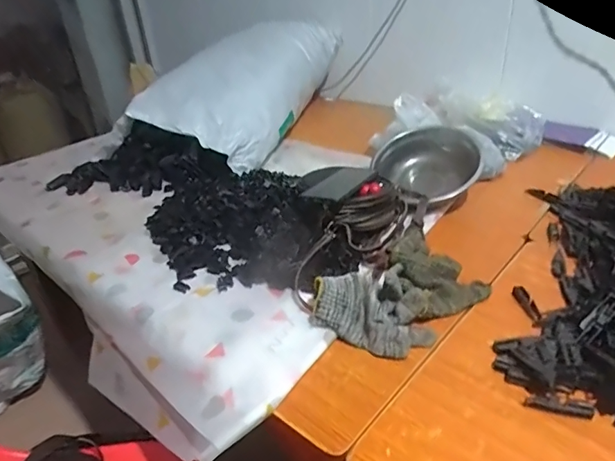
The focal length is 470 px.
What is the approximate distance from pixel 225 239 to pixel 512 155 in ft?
2.122

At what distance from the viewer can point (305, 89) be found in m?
1.325

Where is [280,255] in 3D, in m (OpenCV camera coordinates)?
(-0.044, 0.040, 0.744)

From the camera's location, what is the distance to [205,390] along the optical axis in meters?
0.572

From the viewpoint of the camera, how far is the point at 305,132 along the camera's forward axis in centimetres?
143.6

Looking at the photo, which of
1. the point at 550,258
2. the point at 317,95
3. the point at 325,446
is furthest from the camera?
the point at 317,95

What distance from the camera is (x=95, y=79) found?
85.45 inches

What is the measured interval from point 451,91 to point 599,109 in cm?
32.8

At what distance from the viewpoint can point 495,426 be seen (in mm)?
491

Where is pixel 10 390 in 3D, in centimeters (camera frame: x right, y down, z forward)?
(-76.0, 41.1, 119.7)

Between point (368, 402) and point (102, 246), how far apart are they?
1.992 feet

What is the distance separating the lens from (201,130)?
1.000 meters

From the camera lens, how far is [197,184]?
101.9 centimetres

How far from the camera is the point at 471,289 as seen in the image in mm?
647

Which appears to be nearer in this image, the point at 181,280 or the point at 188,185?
the point at 181,280

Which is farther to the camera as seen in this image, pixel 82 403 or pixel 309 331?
pixel 82 403

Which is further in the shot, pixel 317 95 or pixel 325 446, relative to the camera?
pixel 317 95

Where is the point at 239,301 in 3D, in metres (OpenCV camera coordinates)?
(-0.101, 0.105, 0.690)

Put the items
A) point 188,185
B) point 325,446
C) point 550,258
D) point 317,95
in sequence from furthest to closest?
point 317,95
point 188,185
point 550,258
point 325,446

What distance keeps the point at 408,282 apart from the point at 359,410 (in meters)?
0.209

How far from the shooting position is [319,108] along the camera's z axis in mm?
1460

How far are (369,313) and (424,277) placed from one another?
0.389 feet

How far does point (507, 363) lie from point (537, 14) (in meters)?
0.873
